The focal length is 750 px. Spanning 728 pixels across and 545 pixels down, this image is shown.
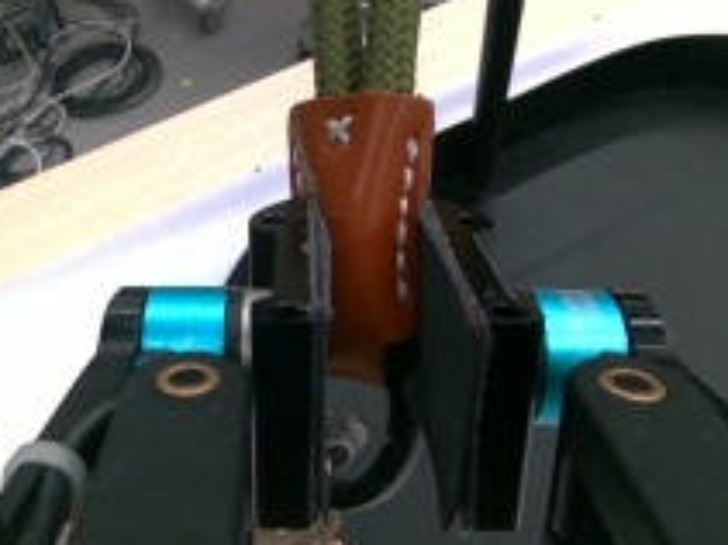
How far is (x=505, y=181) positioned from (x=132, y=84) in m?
1.38

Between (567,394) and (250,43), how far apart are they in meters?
1.65

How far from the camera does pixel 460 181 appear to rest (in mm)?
320

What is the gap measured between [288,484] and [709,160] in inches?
11.76

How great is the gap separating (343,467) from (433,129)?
0.04 m

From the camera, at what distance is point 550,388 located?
0.08 m

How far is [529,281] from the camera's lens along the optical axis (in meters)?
0.29

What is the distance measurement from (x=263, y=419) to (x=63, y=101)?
1598 millimetres

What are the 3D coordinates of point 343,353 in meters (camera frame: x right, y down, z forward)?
(-0.003, 0.010, 0.093)

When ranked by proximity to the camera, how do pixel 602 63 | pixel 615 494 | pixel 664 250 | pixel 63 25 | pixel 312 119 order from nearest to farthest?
pixel 615 494 < pixel 312 119 < pixel 664 250 < pixel 602 63 < pixel 63 25

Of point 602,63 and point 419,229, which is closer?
point 419,229

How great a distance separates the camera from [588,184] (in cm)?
32.1

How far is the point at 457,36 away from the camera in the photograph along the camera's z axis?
0.42m

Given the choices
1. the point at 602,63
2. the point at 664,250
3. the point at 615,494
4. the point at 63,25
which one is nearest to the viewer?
the point at 615,494

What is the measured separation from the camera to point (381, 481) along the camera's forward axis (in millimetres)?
95

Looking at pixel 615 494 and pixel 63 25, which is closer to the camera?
pixel 615 494

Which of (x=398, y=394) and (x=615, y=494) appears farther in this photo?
(x=398, y=394)

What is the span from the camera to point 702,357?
0.884ft

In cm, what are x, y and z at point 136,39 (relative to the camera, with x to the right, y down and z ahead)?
(-51.6, -52.8, 162.9)

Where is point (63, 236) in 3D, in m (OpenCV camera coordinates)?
(-0.143, -0.017, 0.345)

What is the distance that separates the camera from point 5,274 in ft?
1.09

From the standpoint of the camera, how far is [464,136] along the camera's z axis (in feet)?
1.00

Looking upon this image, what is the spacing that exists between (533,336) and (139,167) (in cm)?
33.1
